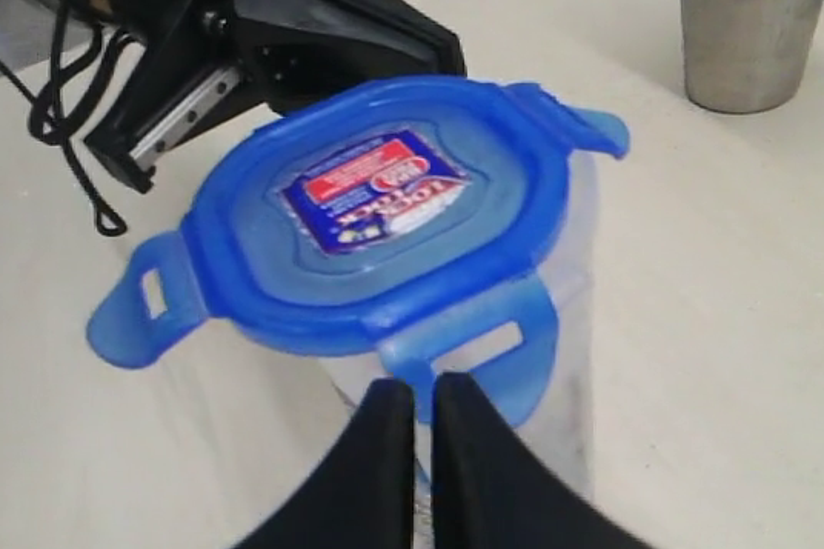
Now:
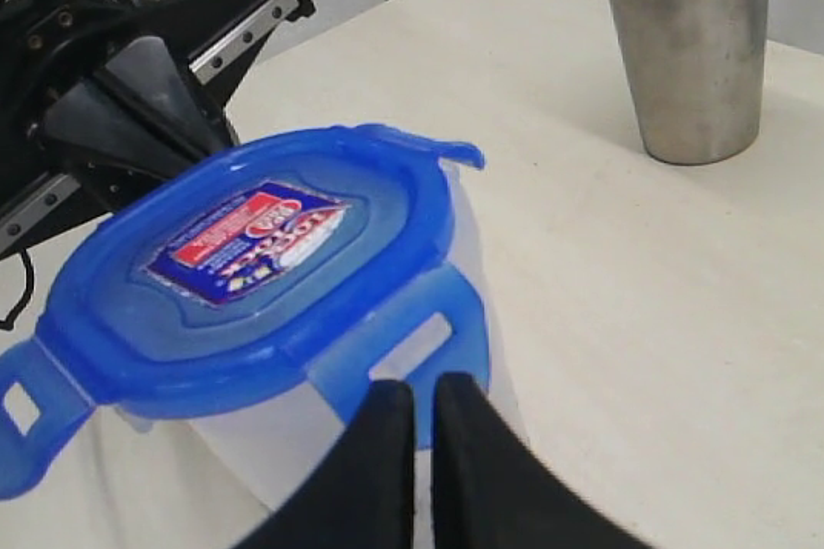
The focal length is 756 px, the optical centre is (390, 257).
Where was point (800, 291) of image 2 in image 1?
[823, 250]
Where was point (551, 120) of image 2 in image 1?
[593, 52]
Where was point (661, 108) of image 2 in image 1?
[712, 55]
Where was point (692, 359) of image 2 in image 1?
[715, 306]
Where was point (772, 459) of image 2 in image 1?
[781, 405]
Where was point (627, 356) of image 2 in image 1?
[653, 297]
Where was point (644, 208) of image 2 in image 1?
[681, 153]
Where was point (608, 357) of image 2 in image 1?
[634, 297]
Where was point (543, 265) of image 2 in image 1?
hidden
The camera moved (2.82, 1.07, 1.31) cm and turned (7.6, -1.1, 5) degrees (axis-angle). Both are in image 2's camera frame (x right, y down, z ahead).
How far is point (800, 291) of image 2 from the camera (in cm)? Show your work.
Match in image 1: (823, 250)
Lens distortion: small
Without the rotation = (823, 250) rotated by (-7.6, 1.1, -5) degrees = (847, 312)
Disparity in x = 847 − 800 = 47 px
Pixels from centre = 847 − 390 = 457 px
Depth = (focal length × move right − pixels from centre × move ahead) ÷ disparity = (756 × 2.82 − 457 × 1.31) ÷ 47 = (2131.92 − 598.67) ÷ 47 = 1533.25 ÷ 47 = 32.6 cm
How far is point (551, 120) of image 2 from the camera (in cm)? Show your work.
Match in image 1: (593, 52)
Lens distortion: small
Without the rotation = (593, 52) rotated by (-7.6, 1.1, -5) degrees = (589, 139)
Disparity in x = 589 − 551 = 38 px
Pixels from centre = 589 − 390 = 199 px
Depth = (focal length × move right − pixels from centre × move ahead) ÷ disparity = (756 × 2.82 − 199 × 1.31) ÷ 38 = (2131.92 − 260.69) ÷ 38 = 1871.23 ÷ 38 = 49.2 cm
